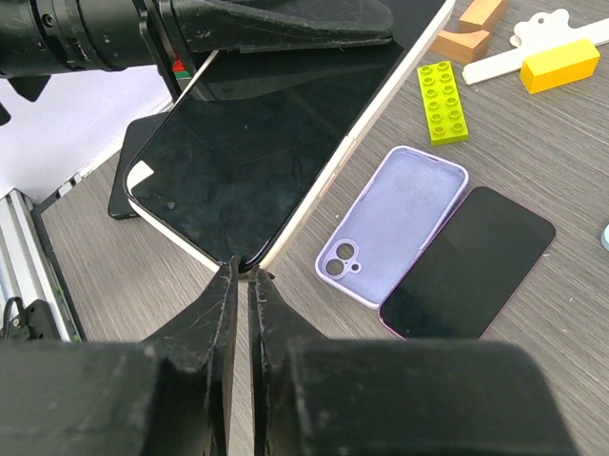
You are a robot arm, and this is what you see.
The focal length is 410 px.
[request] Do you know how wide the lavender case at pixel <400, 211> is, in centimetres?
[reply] roughly 7.5 cm
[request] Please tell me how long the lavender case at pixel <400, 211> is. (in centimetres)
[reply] roughly 15.2 cm
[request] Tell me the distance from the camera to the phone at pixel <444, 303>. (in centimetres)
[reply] roughly 31.8 cm
